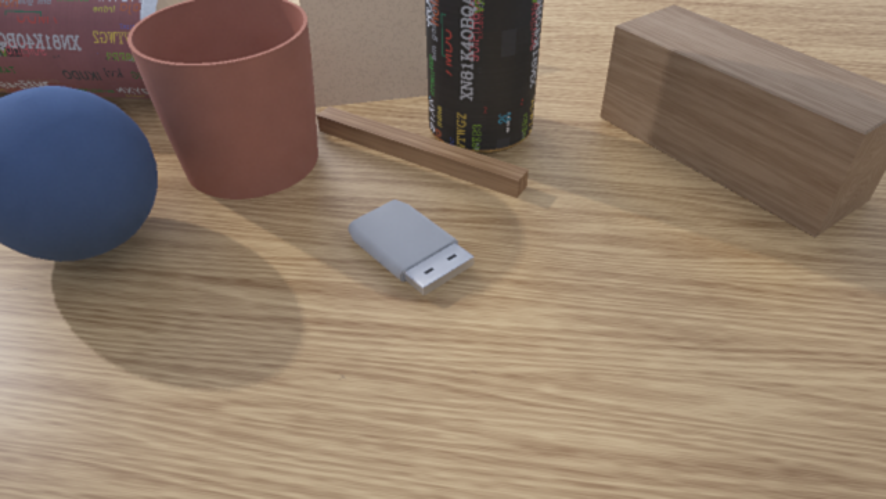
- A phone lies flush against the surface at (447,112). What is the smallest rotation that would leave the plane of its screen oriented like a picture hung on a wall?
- 0 degrees
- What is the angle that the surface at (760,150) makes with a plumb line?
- 0 degrees
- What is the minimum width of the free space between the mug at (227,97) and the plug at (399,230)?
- 4.7 centimetres
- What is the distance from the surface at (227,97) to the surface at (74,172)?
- 6.3 centimetres
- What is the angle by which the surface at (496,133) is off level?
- 90 degrees
